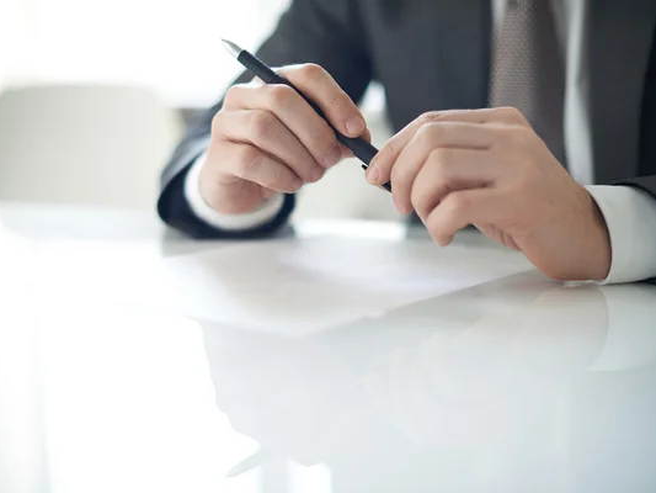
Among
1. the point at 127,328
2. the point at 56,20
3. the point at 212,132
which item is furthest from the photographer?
the point at 56,20

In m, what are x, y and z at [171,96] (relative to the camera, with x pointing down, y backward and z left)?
(-0.35, -1.68, 0.37)

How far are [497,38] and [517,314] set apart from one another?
44 centimetres

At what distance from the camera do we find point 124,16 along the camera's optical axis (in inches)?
67.9

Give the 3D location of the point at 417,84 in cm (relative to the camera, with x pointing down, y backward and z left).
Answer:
(-19, -85, -11)

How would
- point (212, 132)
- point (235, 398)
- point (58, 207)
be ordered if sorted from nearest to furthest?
1. point (235, 398)
2. point (212, 132)
3. point (58, 207)

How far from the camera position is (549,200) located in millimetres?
460

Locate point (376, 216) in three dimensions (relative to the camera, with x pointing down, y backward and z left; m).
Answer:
(-0.06, -1.35, -0.09)

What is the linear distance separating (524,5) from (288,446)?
0.62 meters

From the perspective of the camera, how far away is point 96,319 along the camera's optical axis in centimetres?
39

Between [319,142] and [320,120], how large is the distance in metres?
0.02

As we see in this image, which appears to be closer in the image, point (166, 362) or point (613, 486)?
point (613, 486)

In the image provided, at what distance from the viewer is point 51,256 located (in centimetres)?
57

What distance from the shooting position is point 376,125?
40.2 inches

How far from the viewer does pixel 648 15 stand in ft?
2.22

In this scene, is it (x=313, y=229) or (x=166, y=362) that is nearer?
(x=166, y=362)

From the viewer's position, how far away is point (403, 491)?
209 mm

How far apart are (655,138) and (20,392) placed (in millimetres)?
657

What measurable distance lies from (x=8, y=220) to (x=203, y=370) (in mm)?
560

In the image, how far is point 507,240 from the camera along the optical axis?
0.49 m

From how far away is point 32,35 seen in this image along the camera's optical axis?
174 centimetres

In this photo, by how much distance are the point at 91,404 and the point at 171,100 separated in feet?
4.86

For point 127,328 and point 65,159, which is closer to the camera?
point 127,328
